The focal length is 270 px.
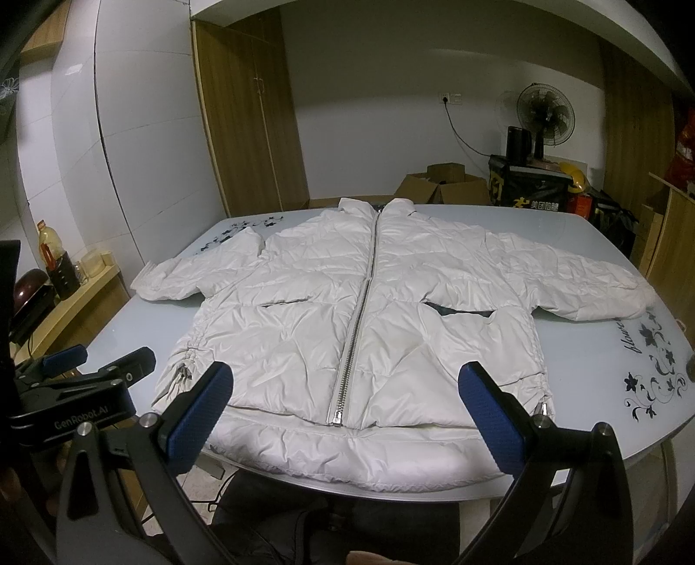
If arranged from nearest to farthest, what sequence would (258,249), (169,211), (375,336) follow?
(375,336), (258,249), (169,211)

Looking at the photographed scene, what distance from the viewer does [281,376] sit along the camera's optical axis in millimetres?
289

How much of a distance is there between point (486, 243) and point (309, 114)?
5.801 ft

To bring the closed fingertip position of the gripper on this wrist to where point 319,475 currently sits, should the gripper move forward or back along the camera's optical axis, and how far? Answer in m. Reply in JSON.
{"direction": "forward", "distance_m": 0.071}

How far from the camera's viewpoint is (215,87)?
87.8 centimetres

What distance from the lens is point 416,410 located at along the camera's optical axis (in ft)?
0.768

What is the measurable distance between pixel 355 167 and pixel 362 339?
180.6 cm

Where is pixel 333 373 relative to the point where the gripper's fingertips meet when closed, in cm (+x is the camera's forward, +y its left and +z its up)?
(15.7, 1.5, -5.3)

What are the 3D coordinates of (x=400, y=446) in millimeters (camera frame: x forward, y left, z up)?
(211, -49, -140)

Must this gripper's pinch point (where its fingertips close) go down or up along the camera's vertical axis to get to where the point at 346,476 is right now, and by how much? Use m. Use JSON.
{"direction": "down", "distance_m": 0.125}

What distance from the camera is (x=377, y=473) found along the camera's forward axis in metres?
0.193

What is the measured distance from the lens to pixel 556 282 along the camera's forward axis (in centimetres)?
35.4

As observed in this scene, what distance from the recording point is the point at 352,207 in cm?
71.0

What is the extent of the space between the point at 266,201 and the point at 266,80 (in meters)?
0.848

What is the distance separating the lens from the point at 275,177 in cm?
152.8

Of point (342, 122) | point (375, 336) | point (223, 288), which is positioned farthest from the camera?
point (342, 122)

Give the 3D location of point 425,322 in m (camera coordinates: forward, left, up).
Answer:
(0.339, -0.103, -0.040)

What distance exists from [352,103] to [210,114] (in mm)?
1055

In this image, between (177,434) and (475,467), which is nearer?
(177,434)

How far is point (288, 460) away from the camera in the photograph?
20.9 cm

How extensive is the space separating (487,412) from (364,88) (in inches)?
78.96

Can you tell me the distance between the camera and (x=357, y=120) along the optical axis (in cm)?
161.5

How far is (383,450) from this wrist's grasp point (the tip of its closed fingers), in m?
0.137

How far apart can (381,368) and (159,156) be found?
1028 mm

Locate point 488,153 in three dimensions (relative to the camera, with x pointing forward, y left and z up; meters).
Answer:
(1.521, -1.012, 0.986)

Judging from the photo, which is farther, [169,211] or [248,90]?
[248,90]

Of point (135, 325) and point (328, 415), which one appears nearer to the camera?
point (328, 415)
